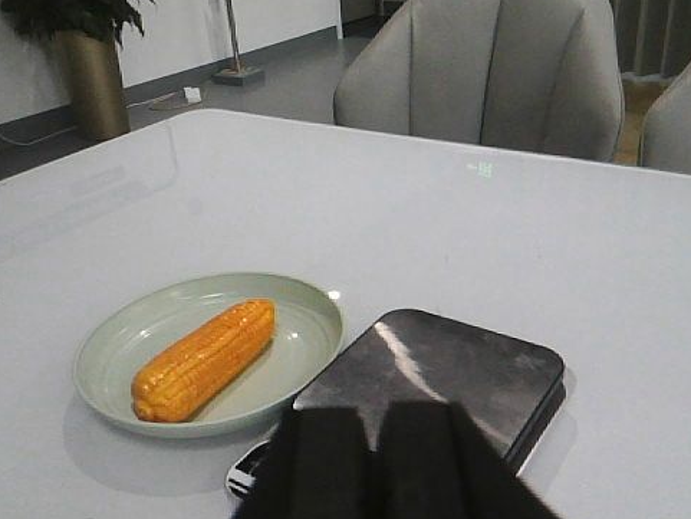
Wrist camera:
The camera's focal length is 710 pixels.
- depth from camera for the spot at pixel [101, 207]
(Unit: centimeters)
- Estimated at 84.6 cm.
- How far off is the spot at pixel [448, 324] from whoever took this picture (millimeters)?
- That's 501 mm.
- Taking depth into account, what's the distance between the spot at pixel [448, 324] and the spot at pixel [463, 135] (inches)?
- My estimate is 31.9 in.
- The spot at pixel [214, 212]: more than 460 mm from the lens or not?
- Yes.
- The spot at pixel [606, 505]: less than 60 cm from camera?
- Yes.
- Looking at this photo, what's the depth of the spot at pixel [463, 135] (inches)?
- Estimated at 49.4 in.
